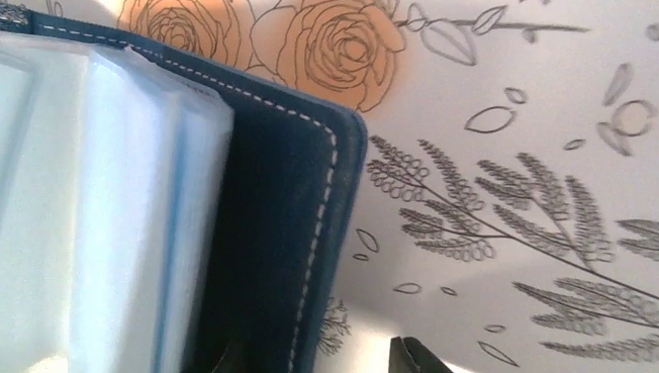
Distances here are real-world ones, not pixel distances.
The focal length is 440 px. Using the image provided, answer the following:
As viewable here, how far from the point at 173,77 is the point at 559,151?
0.255ft

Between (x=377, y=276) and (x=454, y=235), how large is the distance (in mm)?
20

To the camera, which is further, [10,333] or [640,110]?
[10,333]

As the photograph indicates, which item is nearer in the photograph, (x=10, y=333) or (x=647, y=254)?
(x=647, y=254)

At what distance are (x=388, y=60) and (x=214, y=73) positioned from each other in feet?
0.119

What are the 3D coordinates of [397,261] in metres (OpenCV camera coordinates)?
(0.015, 0.017, 0.098)

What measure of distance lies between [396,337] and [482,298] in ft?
0.074

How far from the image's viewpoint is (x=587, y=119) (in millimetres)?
81

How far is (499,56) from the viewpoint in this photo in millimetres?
83

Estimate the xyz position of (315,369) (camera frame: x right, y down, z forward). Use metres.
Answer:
(-0.004, 0.049, 0.113)

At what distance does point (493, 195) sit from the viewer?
89 millimetres

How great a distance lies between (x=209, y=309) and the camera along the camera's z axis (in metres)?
0.102

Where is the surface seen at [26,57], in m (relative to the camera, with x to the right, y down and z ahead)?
(-0.063, -0.027, 0.088)

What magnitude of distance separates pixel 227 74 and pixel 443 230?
56 mm

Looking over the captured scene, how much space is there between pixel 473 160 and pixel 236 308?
0.202ft

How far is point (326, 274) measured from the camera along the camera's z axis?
0.093m

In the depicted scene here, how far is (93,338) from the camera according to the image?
0.306ft

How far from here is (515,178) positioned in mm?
87

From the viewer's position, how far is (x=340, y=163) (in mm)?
87

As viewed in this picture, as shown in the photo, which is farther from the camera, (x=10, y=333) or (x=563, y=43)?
(x=10, y=333)

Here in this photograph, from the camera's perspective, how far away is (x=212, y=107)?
80 millimetres
